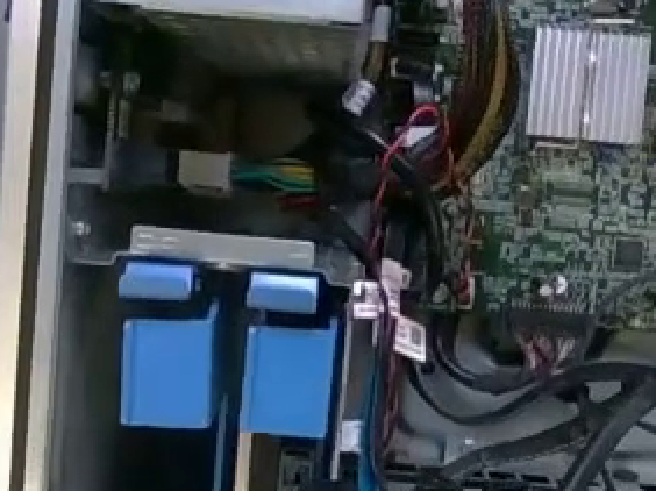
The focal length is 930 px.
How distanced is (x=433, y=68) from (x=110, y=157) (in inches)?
5.93

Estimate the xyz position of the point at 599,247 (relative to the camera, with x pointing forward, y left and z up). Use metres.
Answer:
(0.354, -0.105, -0.001)

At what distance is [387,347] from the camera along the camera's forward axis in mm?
298

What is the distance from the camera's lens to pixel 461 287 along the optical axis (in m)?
0.352

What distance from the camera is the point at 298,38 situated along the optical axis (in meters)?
0.235

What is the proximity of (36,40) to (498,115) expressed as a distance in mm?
196

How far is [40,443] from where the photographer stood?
0.211m

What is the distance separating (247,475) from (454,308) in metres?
0.146

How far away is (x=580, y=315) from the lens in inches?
13.86

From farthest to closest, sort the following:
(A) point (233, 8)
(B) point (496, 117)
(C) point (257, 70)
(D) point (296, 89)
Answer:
(D) point (296, 89)
(C) point (257, 70)
(B) point (496, 117)
(A) point (233, 8)

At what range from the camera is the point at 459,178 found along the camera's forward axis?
29.7 cm

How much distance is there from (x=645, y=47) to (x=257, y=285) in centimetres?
19.9

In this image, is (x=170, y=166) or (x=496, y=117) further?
(x=496, y=117)

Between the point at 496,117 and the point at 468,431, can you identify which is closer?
the point at 496,117

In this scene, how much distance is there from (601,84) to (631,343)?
4.06 inches

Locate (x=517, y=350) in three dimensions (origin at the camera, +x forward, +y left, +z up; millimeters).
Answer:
(359, -74, -41)

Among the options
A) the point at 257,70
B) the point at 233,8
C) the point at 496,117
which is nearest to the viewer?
the point at 233,8

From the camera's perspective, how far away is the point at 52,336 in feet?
0.691

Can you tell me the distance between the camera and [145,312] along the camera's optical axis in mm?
224

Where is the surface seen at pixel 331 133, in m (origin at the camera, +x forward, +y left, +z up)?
(0.334, -0.001, 0.040)

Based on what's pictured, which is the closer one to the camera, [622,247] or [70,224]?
[70,224]

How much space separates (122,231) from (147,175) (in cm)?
1.6

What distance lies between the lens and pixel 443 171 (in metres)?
0.291
